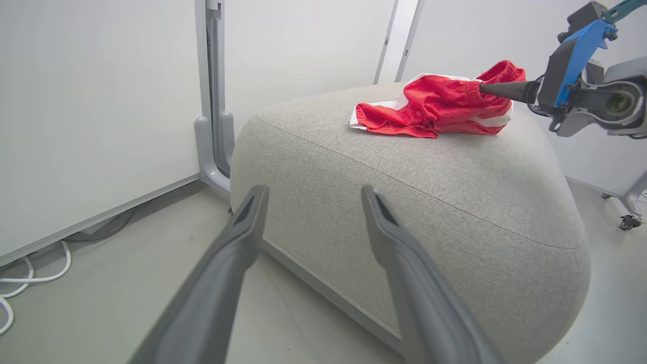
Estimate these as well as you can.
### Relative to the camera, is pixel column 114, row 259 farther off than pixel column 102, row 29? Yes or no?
Yes.

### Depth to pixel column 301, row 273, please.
It's roughly 0.46 meters from the lens.

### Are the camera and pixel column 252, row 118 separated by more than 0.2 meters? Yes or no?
Yes.

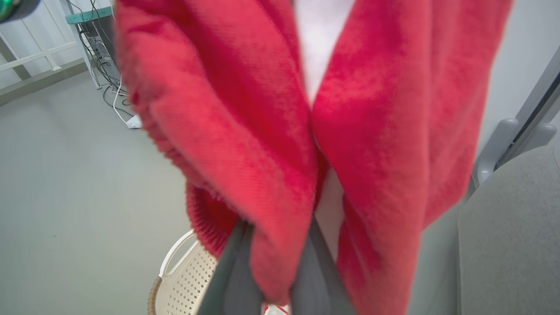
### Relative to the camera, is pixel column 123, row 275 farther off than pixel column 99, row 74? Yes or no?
No.

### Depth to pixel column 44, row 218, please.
It's roughly 0.70 meters from the lens.

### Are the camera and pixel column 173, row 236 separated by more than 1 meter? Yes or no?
No.

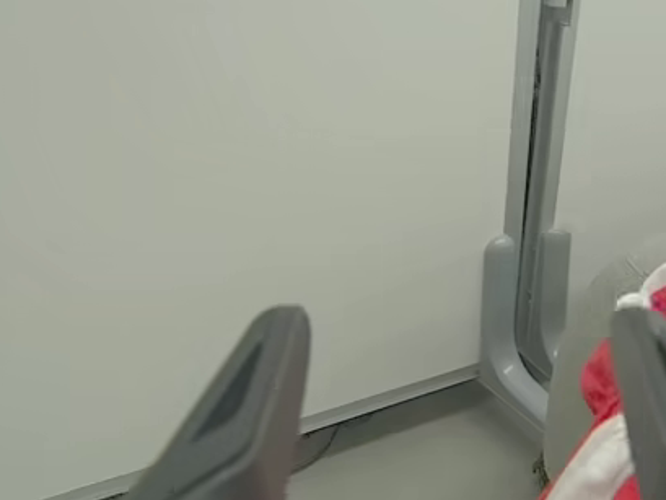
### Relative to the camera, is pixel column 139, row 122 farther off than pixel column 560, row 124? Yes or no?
No.

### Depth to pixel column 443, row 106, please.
It's roughly 0.77 meters from the lens.

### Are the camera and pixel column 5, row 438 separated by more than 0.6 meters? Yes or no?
Yes.

